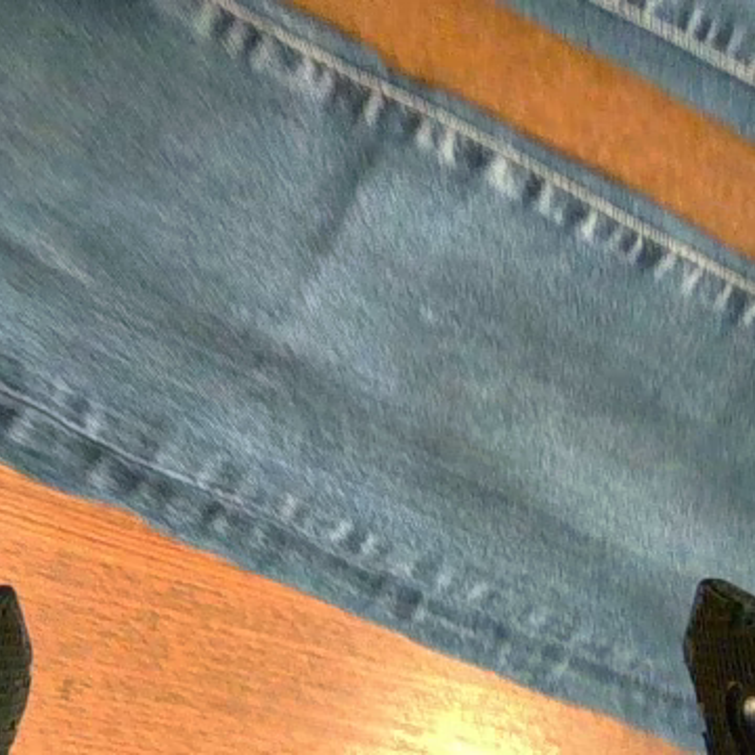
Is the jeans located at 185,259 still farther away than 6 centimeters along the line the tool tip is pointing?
yes
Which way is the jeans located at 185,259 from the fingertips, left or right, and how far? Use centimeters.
4.8 centimeters left
